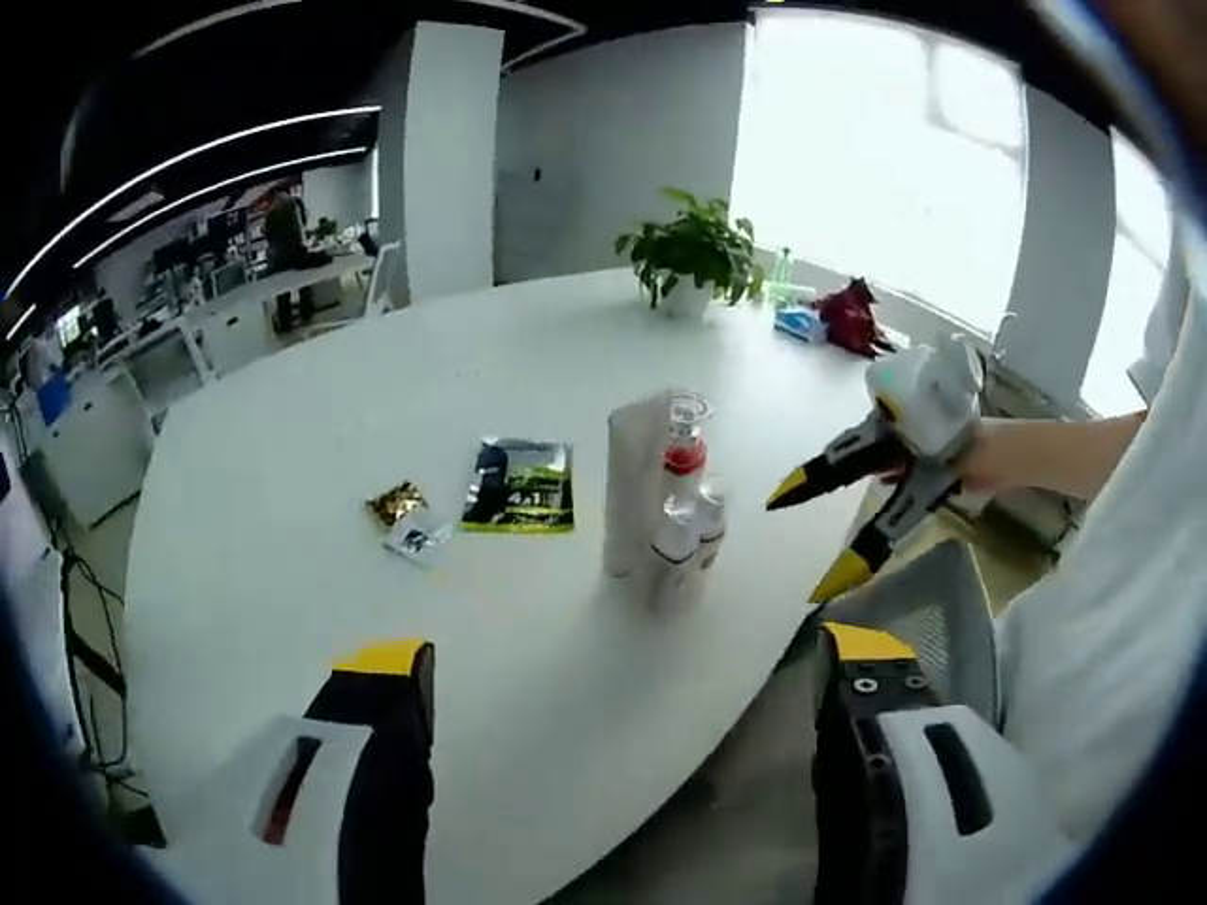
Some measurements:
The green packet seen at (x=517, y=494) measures 11.6 cm across.
